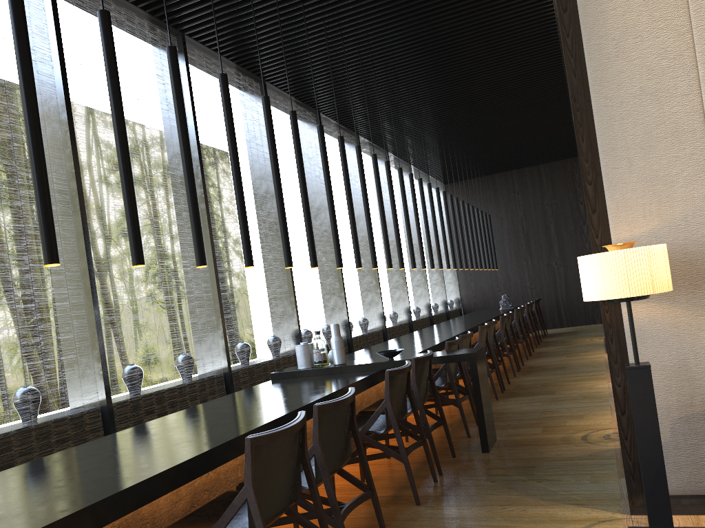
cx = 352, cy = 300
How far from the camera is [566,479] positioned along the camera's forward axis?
373 cm

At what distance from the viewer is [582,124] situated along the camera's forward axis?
3078 millimetres

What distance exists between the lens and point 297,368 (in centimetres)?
536

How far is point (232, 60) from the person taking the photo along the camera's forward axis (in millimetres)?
6345

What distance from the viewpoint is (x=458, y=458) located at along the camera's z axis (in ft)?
14.9

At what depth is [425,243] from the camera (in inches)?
553

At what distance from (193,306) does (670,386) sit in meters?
3.78

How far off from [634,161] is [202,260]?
2322 millimetres

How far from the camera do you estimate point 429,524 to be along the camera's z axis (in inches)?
131

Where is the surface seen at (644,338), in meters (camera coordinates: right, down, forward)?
(1.45, 0.19, 3.03)

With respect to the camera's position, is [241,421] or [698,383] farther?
[241,421]

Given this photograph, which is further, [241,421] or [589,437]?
[589,437]

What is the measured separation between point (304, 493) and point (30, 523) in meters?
1.55

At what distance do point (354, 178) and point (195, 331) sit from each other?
5234mm

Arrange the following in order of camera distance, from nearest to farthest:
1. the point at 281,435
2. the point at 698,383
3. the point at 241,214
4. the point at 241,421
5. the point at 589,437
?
the point at 281,435 < the point at 698,383 < the point at 241,421 < the point at 241,214 < the point at 589,437

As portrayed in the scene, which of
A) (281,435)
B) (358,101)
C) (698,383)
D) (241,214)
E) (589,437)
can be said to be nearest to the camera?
(281,435)

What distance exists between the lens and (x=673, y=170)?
2.95m

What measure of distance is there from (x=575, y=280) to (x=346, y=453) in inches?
492

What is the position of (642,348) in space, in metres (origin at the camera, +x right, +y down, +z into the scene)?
(1.44, 0.24, 3.03)

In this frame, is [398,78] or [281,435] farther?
[398,78]

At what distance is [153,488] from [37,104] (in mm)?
1630

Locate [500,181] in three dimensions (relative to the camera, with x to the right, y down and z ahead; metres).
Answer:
(3.62, -2.89, 14.86)

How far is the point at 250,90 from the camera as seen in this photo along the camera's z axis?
707 centimetres
